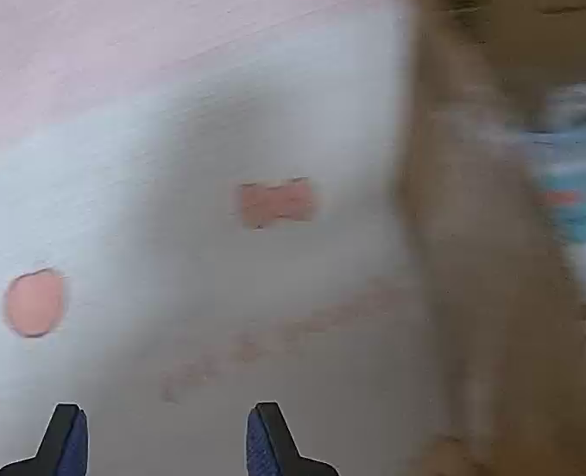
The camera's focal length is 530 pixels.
Query: Check whether the distance from the camera to the spot at pixel (42,88) exceeds 0.3 m. Yes or no?
Result: yes
Query: Determine whether the spot at pixel (13,49) is located at a distance greater than 0.94 m from the camera. Yes or no?
Result: no
Query: Tell me the distance from the viewpoint to the spot at pixel (62,141). Round it. Answer in a sentence.
Result: The estimated depth of the spot at pixel (62,141) from the camera is 0.42 m.
Query: Given the spot at pixel (374,193) and the spot at pixel (235,446), return the one farther from the camera. Answer in a sentence.
Result: Checking the spot at pixel (374,193) against the spot at pixel (235,446), the farther from the camera turns out to be the spot at pixel (374,193).
